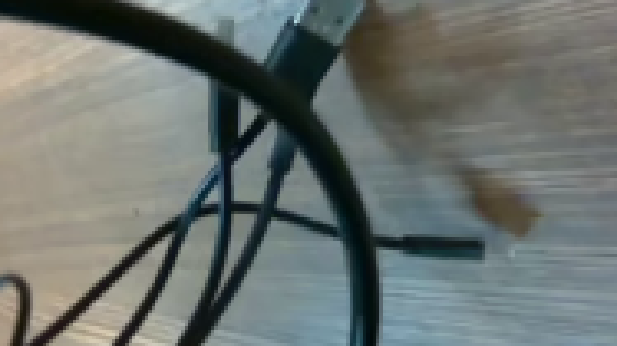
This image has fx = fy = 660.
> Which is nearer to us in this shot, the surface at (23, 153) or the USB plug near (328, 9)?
the USB plug near (328, 9)
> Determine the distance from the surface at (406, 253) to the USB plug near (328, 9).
7.7 centimetres
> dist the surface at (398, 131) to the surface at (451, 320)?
6.0 centimetres
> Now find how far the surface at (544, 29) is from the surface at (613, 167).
3.6 centimetres
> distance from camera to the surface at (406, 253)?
20.8 centimetres
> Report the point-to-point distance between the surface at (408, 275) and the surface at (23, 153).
23.3 centimetres
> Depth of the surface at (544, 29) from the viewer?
16.2 centimetres
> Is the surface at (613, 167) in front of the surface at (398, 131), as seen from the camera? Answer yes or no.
yes
